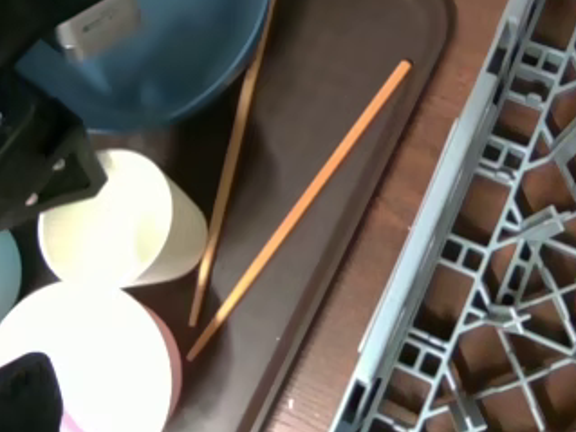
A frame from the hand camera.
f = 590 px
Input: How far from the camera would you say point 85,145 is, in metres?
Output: ~0.292 m
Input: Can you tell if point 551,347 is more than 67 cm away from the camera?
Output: no
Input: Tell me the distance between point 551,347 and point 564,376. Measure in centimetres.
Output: ~2.1 cm
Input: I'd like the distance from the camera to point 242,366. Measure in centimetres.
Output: ~38.3 cm
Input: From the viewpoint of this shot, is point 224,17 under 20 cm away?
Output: no
